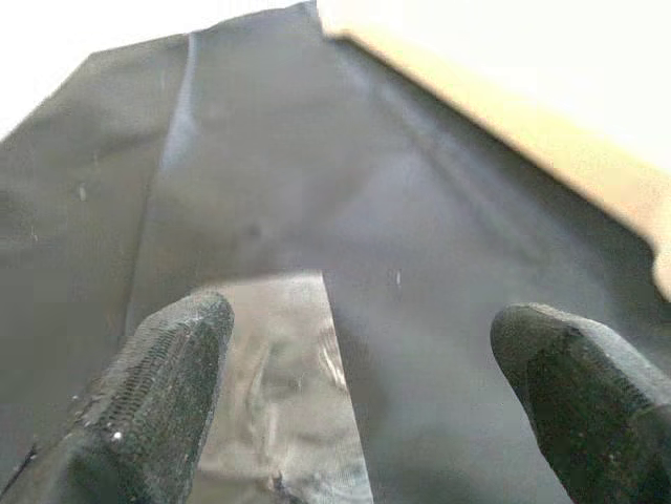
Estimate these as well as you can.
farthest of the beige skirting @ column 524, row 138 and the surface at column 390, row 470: The beige skirting @ column 524, row 138
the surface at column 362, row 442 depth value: 152 mm
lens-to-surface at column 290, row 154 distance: 291 mm
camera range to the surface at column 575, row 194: 222 mm
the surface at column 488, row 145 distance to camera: 263 mm
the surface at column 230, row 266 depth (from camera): 227 mm
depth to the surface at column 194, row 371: 75 mm
